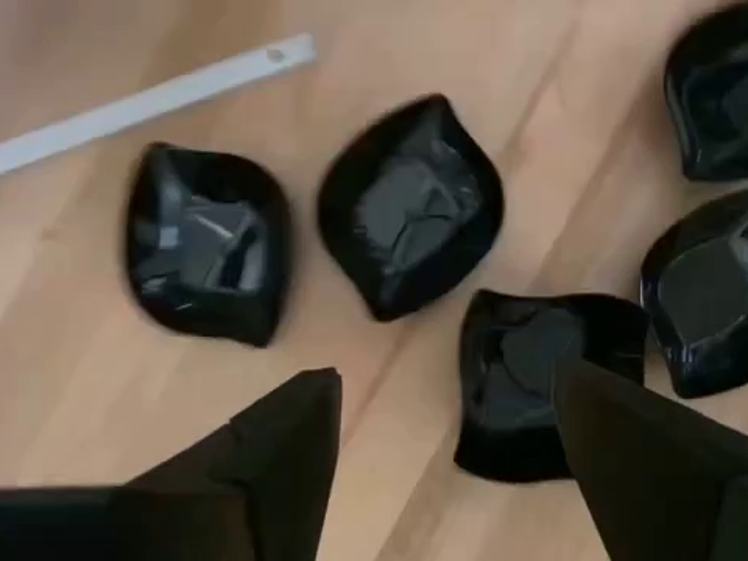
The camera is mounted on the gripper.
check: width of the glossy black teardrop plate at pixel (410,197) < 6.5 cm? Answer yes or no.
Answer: no
